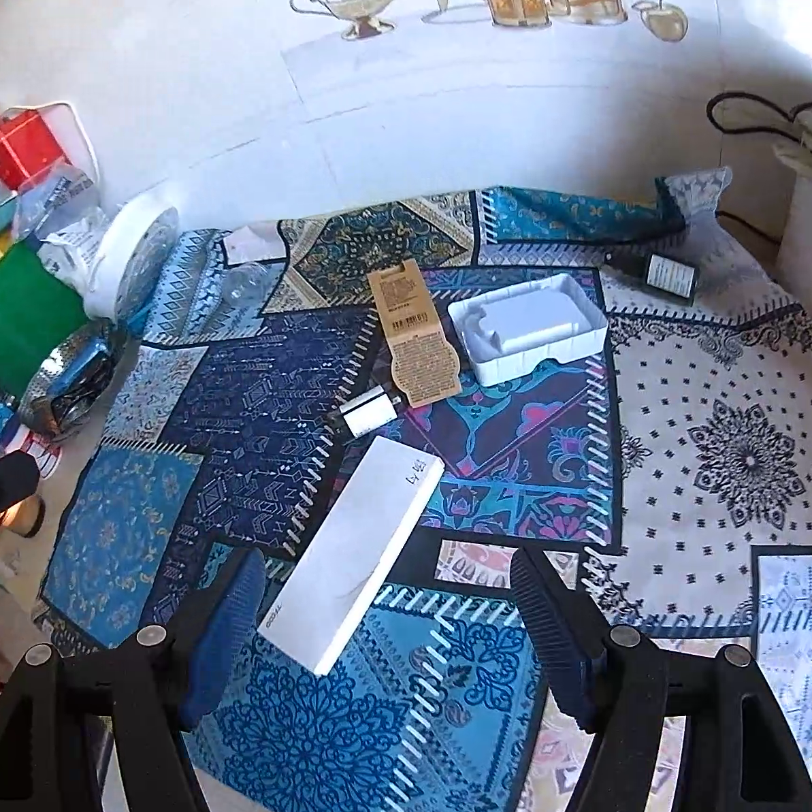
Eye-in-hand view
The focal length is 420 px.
Suppose two copies of the white foam tray at 545,329 slid sideways at the same speed in opposite directions. Which way, right or left, is the one that exits the photo last going?
Answer: left
Should the operator aim the camera further right or left to push the white foam tray at 545,329 out of the frame sooner?
Answer: left
